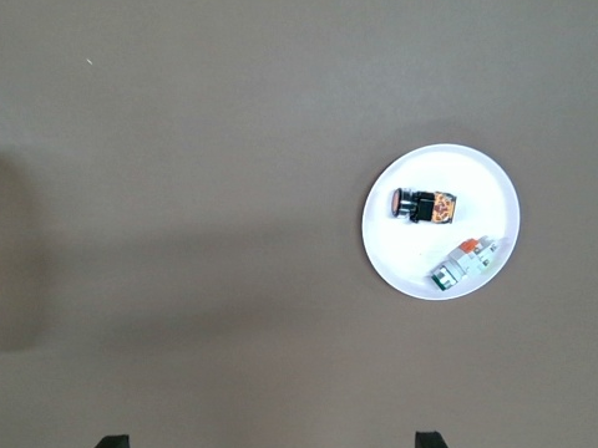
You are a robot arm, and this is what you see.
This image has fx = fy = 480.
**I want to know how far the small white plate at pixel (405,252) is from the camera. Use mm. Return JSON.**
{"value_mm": 588}

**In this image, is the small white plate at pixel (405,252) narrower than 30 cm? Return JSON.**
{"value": true}

